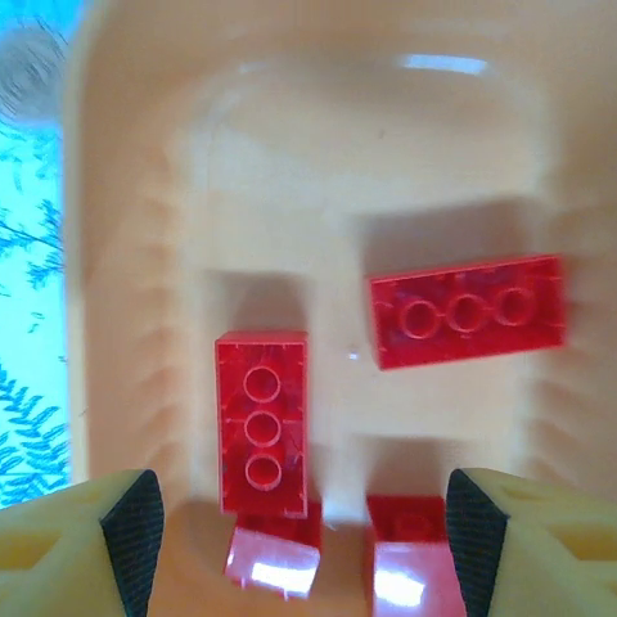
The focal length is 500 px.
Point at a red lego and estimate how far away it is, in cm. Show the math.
Position in the image: (496, 307)
Edges: (374, 324), (562, 299)
Size in pixels = √((562 - 374)² + (324 - 299)²) = 190 px
True size ≈ 6.3 cm
Depth = focal length · true size / size in pixels = 500 · 6.3 / 190 = 16.6 cm
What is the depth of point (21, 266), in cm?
19.7
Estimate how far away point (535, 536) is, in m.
0.06
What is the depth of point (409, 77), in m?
0.17
